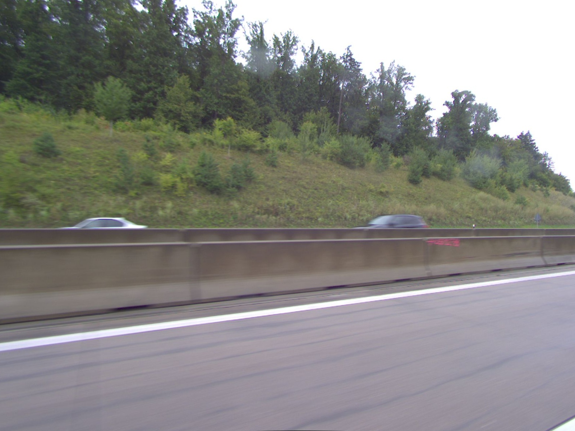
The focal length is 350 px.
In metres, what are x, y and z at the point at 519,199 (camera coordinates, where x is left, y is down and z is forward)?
(-42.02, -2.78, 62.34)

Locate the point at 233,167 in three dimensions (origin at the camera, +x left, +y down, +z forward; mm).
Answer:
(5266, -4429, 34636)

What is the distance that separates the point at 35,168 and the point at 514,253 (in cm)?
3213

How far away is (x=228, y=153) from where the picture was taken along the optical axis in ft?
132

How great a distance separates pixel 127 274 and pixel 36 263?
121cm

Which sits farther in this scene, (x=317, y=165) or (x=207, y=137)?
(x=317, y=165)

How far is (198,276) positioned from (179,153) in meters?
32.8

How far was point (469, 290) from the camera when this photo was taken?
722 cm

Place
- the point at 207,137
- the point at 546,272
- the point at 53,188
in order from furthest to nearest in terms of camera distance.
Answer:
the point at 207,137 → the point at 53,188 → the point at 546,272

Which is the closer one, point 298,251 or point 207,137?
point 298,251

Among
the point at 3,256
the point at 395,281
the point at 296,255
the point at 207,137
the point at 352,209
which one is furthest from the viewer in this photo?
the point at 207,137

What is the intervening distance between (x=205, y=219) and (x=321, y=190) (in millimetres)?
15327

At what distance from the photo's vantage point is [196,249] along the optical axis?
6.39m

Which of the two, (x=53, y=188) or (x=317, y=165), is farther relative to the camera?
(x=317, y=165)

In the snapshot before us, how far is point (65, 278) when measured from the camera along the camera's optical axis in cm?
551

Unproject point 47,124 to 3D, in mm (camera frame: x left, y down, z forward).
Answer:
(19967, -7275, 30500)

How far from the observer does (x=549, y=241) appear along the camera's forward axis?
1225 cm

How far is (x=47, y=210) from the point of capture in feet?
82.3

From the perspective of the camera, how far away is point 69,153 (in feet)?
102

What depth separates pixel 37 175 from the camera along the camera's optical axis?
27308 millimetres

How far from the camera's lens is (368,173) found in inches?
1952

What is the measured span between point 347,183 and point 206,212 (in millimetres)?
20525

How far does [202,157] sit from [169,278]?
2966cm
